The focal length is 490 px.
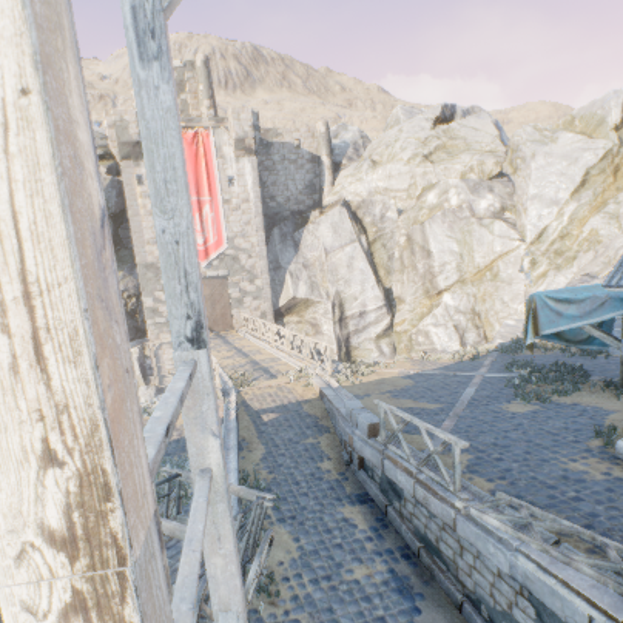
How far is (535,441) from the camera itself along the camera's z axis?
433 inches

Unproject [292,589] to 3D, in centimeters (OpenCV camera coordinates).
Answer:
(-38, 534, 882)

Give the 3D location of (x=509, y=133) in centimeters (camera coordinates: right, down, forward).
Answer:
(3102, -2737, 8342)

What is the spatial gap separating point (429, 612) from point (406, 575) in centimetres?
92

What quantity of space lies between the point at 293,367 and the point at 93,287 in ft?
66.1

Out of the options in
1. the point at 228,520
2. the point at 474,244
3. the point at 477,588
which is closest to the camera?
the point at 228,520

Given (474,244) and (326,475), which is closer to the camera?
(326,475)

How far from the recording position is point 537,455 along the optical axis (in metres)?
10.2

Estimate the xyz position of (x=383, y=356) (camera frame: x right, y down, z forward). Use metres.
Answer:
(5.01, 3.39, 35.02)

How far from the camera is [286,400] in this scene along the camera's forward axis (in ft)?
56.0

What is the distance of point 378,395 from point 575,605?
33.6 feet

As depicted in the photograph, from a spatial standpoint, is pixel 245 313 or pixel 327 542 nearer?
pixel 327 542

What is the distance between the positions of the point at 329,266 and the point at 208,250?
888 centimetres

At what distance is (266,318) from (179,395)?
34255 mm

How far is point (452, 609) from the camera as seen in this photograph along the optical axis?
8313mm

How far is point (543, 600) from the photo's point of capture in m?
6.29

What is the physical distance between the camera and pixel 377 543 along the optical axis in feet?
32.8

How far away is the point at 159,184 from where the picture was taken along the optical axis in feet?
11.4

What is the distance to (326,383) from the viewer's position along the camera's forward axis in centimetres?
1755

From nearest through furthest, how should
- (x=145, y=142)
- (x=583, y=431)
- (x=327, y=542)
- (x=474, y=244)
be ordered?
(x=145, y=142) < (x=327, y=542) < (x=583, y=431) < (x=474, y=244)

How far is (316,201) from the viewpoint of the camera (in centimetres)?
4055

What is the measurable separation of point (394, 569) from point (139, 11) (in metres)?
9.57
